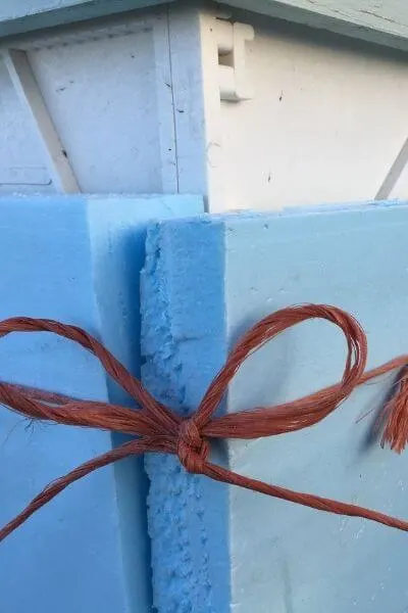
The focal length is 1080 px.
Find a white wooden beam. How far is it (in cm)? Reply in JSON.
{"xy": [41, 120], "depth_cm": 67.3}
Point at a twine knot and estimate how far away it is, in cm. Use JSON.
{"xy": [192, 446], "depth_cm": 52.6}
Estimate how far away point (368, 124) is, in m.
0.753
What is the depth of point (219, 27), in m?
0.598
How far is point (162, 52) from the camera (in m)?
0.602
